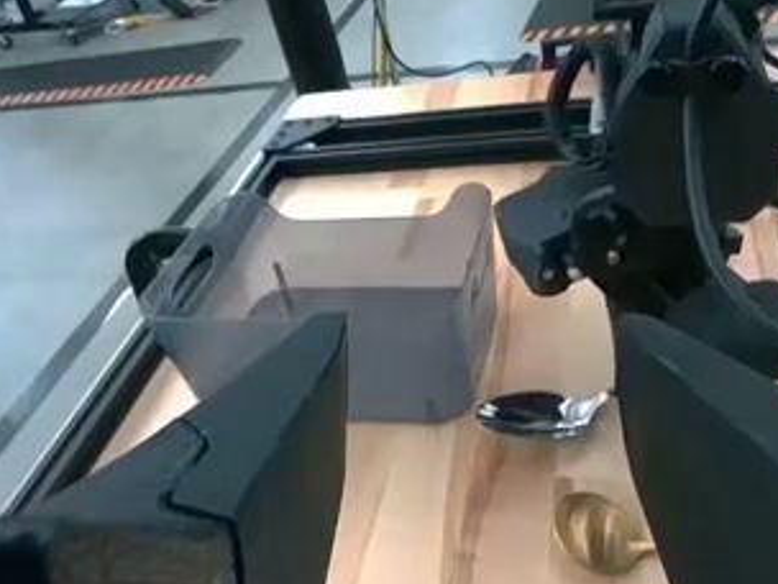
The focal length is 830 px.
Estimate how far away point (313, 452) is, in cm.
8.1
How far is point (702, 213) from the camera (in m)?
0.288
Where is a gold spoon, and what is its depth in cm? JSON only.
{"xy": [602, 539], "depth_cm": 37.8}
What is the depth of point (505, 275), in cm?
57.0
